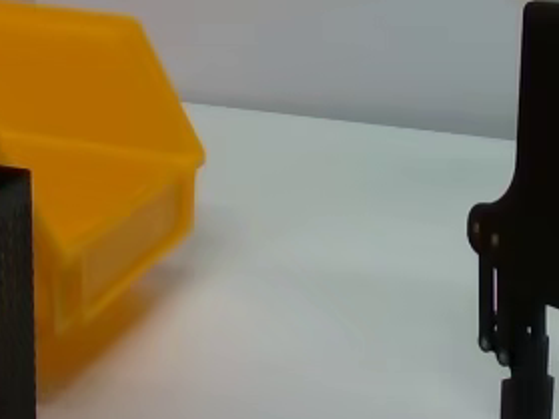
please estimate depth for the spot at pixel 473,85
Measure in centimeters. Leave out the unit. 84.5
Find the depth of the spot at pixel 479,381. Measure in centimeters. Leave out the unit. 49.4
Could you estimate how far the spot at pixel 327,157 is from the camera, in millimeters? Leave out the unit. 769
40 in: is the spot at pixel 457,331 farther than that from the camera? no
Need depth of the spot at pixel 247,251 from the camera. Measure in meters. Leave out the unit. 0.616
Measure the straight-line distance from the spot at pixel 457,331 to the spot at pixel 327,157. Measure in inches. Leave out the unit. 10.0
